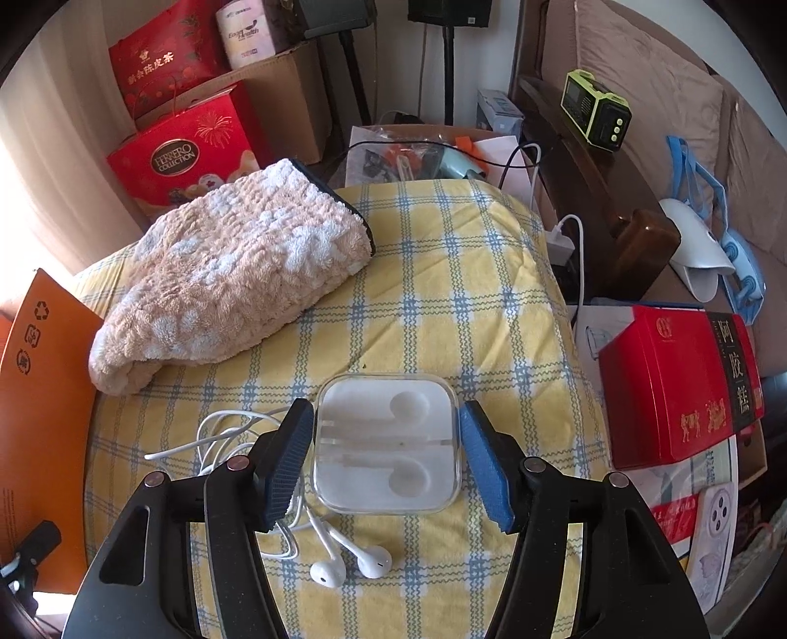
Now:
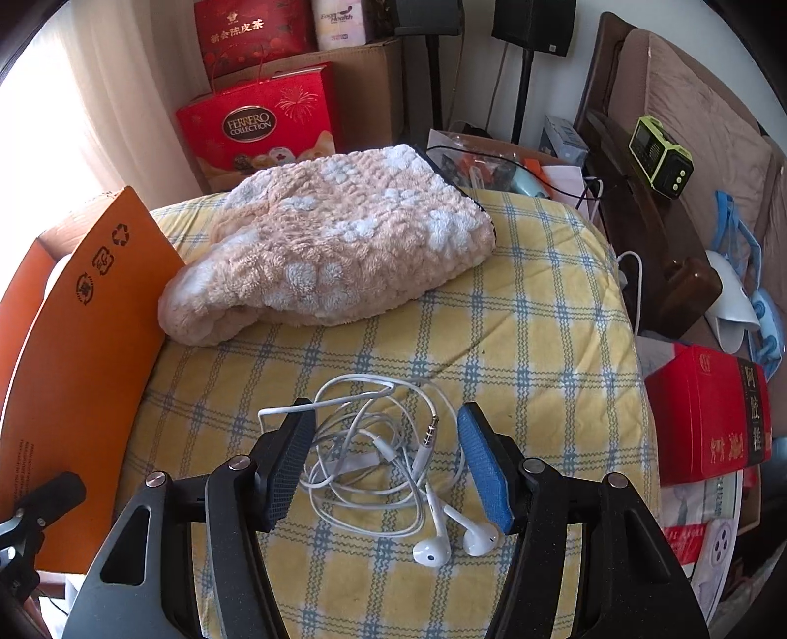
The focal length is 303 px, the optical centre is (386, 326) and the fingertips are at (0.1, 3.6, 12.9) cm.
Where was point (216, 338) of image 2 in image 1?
[134, 387]
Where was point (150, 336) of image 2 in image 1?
[83, 393]
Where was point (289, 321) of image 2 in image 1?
[184, 363]
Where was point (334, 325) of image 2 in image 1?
[219, 361]
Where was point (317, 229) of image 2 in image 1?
[190, 273]
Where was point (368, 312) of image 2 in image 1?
[241, 346]
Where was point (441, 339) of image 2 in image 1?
[319, 359]
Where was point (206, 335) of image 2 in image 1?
[125, 386]
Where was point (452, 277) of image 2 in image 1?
[327, 292]
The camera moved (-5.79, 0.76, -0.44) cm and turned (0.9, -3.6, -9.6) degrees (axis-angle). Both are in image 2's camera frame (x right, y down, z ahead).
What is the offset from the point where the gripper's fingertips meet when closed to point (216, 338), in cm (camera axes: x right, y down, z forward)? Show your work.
Same point in image 1: (134, 387)
Lens distortion: too large to triangulate
Depth by eye: about 15.0 cm
Right of the camera: about -9.5 cm
Down from the camera: about 0.7 cm
From the fingertips = (right, down, depth) - fingertips = (-9.5, 0.7, 15.0) - (0.1, 3.6, 12.9) = (-9.6, -2.9, 2.1) cm
Between the fingers? no
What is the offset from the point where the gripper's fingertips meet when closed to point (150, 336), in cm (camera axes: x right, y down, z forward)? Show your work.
Same point in image 1: (83, 393)
Lens distortion: too large to triangulate
Depth by eye: about 15.2 cm
Right of the camera: about -15.3 cm
Down from the camera: about 0.7 cm
From the fingertips = (right, down, depth) - fingertips = (-15.3, 0.7, 15.2) - (0.1, 3.6, 12.9) = (-15.4, -2.9, 2.3) cm
Between the fingers? no
